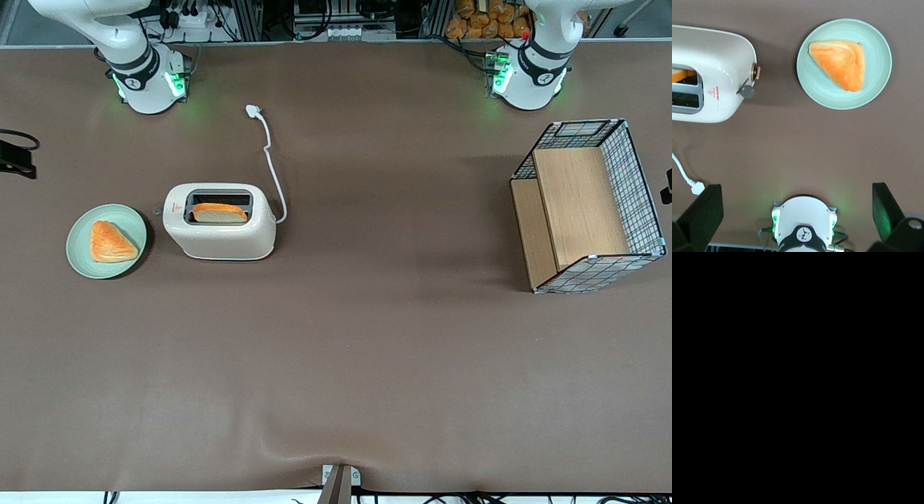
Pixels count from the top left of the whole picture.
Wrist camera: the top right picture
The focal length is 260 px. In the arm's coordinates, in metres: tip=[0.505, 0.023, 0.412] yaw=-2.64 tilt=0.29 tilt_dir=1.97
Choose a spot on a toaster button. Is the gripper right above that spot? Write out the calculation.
Toaster button: pixel (747, 91)
Where the gripper would land: (816, 39)
Error right in the picture: about -0.115 m
Error up in the picture: about -0.058 m
Picture right, in the arm's axes = (cos(yaw), sin(yaw)) = (cos(-2.64), sin(-2.64)) = (-0.877, -0.481)
Picture up, in the arm's axes = (-sin(yaw), cos(yaw)) = (0.481, -0.877)
Move = error right * picture right + error up * picture up = -0.115 * (-0.877, -0.481) + (-0.058) * (0.481, -0.877) = (0.073, 0.106) m
Target = tip + move = (0.505, 0.023) + (0.073, 0.106) = (0.578, 0.129) m
Distance to move = sqrt(0.073^2 + 0.106^2) = 0.129 m
Lined up (within 0.02 m)? 0.129 >= 0.02, so no
